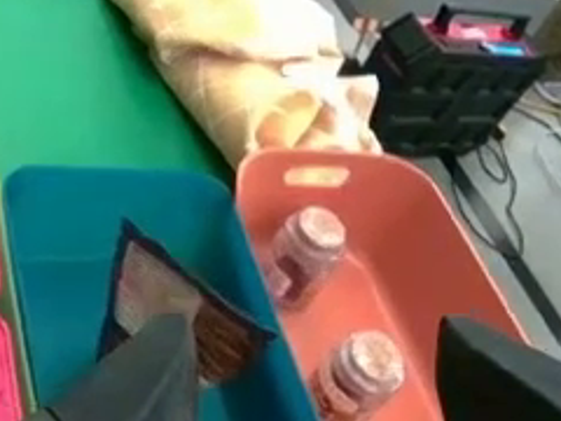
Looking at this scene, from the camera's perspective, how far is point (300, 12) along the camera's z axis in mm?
618

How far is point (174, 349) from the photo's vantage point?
0.091 m

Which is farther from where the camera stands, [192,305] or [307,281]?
[307,281]

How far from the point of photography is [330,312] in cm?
49.4

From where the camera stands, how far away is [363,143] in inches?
22.77

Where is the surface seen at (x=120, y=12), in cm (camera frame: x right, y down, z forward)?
(-13.5, -16.6, 63.2)

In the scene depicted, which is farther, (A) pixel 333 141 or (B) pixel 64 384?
(A) pixel 333 141

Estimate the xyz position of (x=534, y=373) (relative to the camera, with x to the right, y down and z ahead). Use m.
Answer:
(0.028, 0.018, 0.083)

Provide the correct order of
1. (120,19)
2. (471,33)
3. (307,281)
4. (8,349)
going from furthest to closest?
(471,33) → (120,19) → (307,281) → (8,349)

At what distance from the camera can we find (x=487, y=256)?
82.58 inches

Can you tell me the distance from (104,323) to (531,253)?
6.553 feet

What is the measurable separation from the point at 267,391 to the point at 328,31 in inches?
13.83

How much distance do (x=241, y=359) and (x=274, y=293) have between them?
0.441 feet

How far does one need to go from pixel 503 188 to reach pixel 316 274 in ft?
6.638

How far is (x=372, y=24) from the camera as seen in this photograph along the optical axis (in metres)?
2.650

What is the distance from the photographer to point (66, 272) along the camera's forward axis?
0.429 m

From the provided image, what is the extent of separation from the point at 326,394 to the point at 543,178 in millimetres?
2248

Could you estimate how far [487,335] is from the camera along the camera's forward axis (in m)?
0.096

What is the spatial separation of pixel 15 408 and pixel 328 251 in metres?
0.215

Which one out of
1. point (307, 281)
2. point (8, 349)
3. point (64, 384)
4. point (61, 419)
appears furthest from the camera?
point (307, 281)

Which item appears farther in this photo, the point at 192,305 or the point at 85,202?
the point at 85,202

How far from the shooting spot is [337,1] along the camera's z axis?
2.665m

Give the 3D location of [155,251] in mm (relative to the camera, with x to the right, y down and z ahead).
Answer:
(-53, 17, 319)
